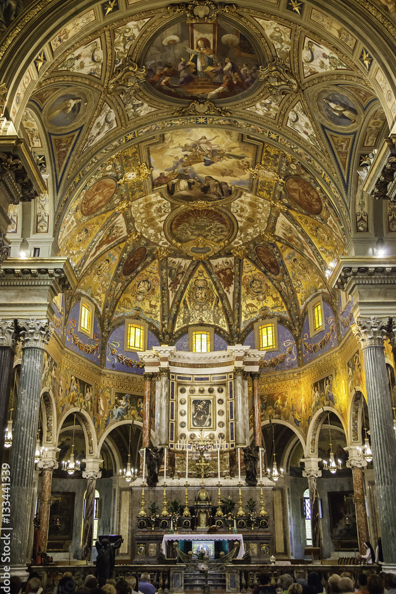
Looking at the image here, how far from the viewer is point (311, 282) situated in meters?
27.4

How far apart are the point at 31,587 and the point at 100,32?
13245 millimetres

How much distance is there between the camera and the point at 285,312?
29958 mm

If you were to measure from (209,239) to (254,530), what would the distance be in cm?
1302

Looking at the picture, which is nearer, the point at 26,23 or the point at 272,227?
the point at 26,23

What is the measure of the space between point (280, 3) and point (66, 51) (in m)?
5.52

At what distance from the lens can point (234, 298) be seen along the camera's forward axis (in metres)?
30.9

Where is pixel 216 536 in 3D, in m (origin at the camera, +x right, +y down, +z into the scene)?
(0.59, 7.65, 19.32)

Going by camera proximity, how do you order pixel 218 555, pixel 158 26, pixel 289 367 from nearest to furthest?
pixel 158 26 → pixel 218 555 → pixel 289 367

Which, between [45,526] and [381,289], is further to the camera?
[45,526]

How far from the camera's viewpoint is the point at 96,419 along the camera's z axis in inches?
1082

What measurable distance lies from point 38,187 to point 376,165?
24.6 ft

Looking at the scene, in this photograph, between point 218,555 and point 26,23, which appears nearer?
point 26,23

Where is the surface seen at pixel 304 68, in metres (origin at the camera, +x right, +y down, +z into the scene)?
(3.00, -6.42, 16.88)

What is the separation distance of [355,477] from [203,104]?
50.5ft

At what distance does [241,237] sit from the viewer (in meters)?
28.0

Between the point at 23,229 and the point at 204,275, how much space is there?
43.3 feet

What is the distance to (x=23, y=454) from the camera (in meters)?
16.2

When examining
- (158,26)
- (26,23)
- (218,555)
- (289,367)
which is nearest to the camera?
(26,23)

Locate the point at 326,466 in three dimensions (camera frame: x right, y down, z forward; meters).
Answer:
(6.32, 8.32, 29.67)

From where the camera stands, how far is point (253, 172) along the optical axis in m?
22.6

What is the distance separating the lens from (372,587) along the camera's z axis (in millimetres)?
7355

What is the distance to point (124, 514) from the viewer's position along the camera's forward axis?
30.4 meters
